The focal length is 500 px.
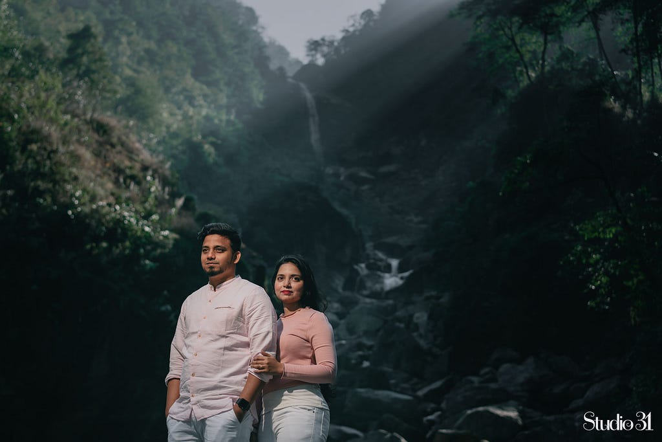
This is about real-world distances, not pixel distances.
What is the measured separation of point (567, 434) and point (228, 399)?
8484mm

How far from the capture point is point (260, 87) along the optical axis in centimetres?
5009

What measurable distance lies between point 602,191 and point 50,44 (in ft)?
93.9

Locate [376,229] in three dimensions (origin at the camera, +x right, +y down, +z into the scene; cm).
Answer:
(301, 55, 3284)

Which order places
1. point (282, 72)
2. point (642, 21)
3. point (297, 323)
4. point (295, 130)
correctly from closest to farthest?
point (297, 323), point (642, 21), point (295, 130), point (282, 72)

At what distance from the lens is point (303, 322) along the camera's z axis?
2.85 meters

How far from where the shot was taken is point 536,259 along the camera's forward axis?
15320mm

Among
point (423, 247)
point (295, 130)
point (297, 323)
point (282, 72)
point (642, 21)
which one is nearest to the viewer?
point (297, 323)

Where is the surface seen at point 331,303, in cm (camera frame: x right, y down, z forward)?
(2, 400, 2406)

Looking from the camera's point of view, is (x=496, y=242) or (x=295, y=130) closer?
(x=496, y=242)

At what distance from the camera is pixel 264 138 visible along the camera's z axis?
42750 mm

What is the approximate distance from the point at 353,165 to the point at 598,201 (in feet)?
93.0

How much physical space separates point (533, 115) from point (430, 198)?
14.2 m

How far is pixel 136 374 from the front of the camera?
9828 mm

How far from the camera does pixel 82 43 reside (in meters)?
25.9

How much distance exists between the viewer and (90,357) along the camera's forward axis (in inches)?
360

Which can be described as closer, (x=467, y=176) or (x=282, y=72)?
(x=467, y=176)

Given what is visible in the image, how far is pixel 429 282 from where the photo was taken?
22594mm

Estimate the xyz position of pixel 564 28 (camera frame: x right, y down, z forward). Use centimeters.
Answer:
(947, -783, 2023)

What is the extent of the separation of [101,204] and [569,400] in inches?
436

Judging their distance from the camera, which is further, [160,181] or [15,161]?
[160,181]

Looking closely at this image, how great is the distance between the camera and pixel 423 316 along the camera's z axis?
1972cm

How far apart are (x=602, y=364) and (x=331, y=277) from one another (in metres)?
16.9
